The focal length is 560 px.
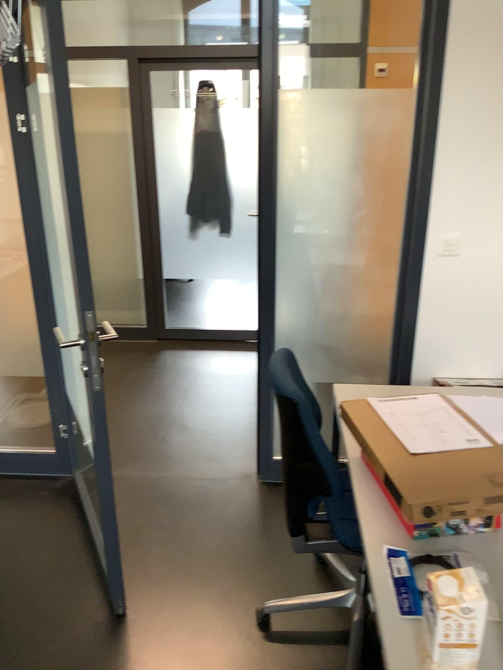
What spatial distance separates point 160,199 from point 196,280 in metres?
0.68

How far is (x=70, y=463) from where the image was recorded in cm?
265

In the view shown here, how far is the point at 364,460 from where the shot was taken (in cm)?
145

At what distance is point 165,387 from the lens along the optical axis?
12.0ft

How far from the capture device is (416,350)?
2.36 meters

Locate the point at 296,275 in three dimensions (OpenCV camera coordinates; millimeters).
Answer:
(199, -230, 2420)

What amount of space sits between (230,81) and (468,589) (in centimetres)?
377

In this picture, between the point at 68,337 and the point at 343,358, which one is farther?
the point at 343,358

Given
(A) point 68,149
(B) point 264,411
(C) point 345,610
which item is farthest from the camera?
(B) point 264,411

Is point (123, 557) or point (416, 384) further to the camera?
point (416, 384)

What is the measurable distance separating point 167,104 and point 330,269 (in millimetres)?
2259

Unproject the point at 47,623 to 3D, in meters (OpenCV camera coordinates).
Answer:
(-0.69, 1.01, 1.90)

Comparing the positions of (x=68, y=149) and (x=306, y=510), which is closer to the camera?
(x=68, y=149)

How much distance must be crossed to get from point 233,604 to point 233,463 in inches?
35.9

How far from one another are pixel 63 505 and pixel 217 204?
2.48m

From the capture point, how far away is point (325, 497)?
5.26 feet

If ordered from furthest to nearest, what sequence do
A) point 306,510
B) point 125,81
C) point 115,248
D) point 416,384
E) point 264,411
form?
point 115,248 → point 125,81 → point 264,411 → point 416,384 → point 306,510

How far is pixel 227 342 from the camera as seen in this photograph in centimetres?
431

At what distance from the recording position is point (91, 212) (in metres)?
4.28

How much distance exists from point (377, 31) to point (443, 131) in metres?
2.12

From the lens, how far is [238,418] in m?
3.28

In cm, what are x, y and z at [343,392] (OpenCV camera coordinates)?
(30, 21, 179)

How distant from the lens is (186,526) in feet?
7.78
